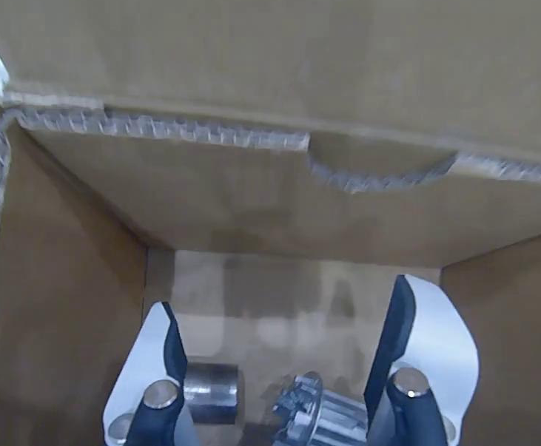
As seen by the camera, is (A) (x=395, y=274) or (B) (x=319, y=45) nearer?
(B) (x=319, y=45)

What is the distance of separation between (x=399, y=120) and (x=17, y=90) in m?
0.113

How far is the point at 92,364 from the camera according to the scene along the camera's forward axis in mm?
161

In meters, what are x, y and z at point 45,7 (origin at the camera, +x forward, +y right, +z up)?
(0.087, -0.051, 0.048)

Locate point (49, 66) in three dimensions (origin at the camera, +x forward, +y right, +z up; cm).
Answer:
(10.3, -5.9, 4.1)

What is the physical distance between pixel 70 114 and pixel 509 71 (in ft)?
0.410

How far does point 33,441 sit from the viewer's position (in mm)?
114

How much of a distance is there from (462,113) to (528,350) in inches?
6.12

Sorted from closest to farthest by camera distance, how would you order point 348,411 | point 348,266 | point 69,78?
point 69,78 → point 348,411 → point 348,266

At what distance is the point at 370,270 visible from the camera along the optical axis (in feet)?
0.851

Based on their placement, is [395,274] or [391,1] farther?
[395,274]

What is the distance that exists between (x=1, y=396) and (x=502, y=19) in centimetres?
16.6

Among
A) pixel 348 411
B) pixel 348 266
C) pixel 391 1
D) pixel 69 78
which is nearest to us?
pixel 391 1

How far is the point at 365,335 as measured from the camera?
9.65 inches

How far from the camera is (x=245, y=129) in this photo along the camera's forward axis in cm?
11.9

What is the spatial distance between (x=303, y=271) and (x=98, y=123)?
0.169 meters

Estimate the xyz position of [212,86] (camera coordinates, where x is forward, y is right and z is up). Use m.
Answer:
(0.107, -0.016, 0.037)

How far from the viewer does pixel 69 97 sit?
113mm

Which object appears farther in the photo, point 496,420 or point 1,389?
point 496,420

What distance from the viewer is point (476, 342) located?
224 millimetres

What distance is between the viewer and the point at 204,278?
24.6 centimetres

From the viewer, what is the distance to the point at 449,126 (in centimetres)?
11.3

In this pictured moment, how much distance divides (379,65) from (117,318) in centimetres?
17.4
